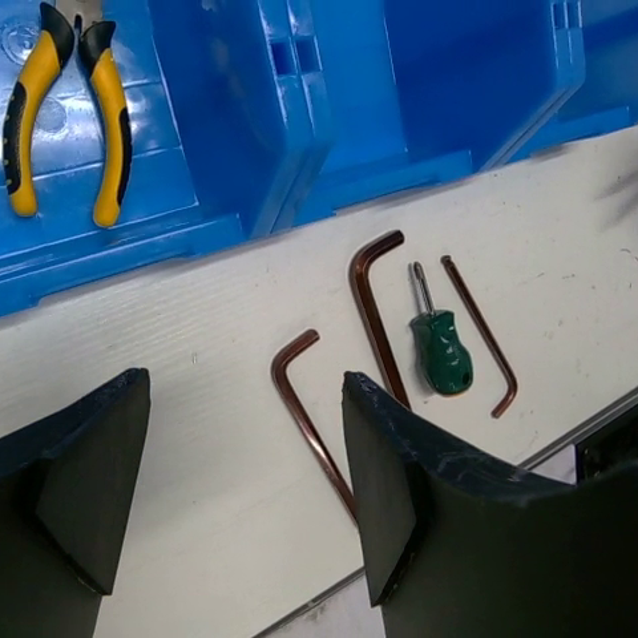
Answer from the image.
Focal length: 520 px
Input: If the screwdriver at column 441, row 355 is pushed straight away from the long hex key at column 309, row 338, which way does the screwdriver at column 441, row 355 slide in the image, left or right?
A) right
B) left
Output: A) right
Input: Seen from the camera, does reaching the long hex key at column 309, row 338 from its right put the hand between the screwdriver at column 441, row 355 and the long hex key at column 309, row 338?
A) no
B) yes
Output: B) yes
